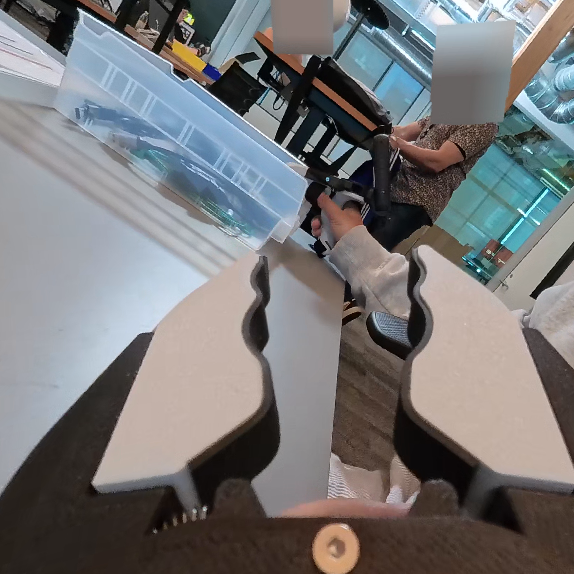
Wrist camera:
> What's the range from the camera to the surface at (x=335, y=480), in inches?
I'd estimate 12.8 in.
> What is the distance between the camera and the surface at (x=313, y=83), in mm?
1647 mm from the camera.
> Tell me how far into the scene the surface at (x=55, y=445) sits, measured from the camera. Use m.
It's roughly 0.074 m from the lens.
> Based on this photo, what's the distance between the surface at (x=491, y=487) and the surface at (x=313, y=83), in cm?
~182.4 cm
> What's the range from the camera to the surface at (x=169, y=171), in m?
Maybe 0.460 m.
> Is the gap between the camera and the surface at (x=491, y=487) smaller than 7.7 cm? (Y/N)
Y
